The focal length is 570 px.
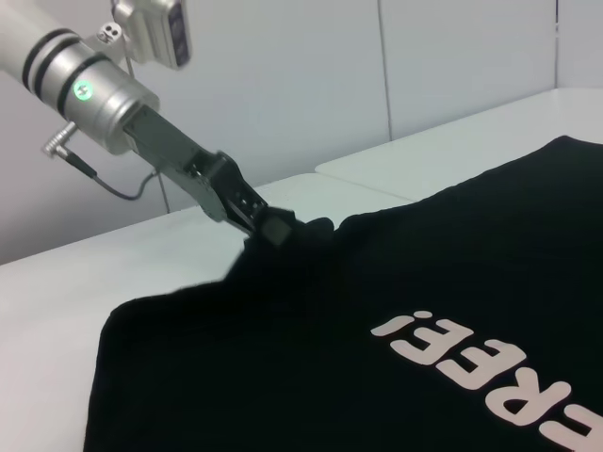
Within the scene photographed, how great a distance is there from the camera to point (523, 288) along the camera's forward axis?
0.450 metres

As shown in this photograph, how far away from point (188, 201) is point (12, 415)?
0.476 meters

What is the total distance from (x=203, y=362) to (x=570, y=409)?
0.789 feet

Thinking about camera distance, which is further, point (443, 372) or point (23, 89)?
point (23, 89)

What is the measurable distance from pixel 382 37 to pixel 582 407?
72.6 centimetres

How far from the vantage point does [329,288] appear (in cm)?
49.1

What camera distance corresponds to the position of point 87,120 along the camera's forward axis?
1.481 ft

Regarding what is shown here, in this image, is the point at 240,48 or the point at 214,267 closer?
the point at 214,267

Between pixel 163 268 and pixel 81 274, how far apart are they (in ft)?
0.315

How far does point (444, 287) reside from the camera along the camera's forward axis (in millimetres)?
468

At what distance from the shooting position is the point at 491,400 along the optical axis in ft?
1.100

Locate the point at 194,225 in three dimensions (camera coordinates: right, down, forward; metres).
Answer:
(-0.142, -0.002, 0.718)

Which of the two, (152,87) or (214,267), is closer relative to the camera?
(214,267)

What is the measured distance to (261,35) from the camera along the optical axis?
2.712 ft

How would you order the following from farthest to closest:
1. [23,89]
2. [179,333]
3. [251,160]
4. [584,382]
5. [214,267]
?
[251,160] > [23,89] > [214,267] > [179,333] > [584,382]

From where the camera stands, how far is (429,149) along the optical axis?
2.896 ft

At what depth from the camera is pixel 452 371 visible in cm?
36.6

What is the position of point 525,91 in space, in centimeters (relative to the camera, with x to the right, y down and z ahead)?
(41.8, -26.1, 110.6)

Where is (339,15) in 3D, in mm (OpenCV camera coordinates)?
(49, -323, 874)

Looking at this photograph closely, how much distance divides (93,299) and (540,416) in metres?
0.413

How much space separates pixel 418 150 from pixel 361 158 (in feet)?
0.293

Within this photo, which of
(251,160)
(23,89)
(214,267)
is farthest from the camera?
(251,160)

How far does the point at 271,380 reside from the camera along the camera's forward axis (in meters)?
0.382
